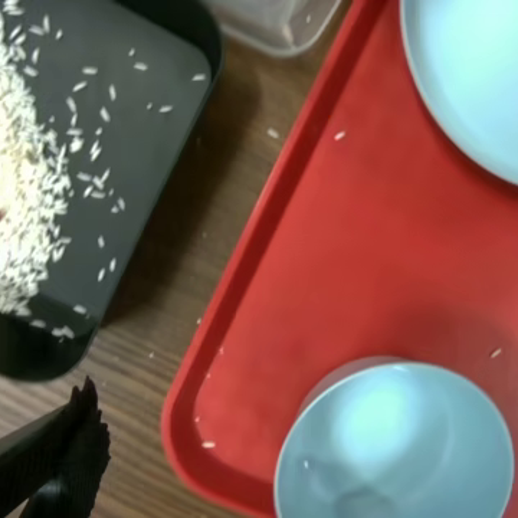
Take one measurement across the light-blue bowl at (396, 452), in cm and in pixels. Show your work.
Actual size ≈ 11.2 cm
Edges: (288, 438), (510, 438)
Size in pixels = 510 - 288 = 222 px
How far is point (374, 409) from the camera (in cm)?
26.6
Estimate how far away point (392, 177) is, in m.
0.26
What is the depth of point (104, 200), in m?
0.24
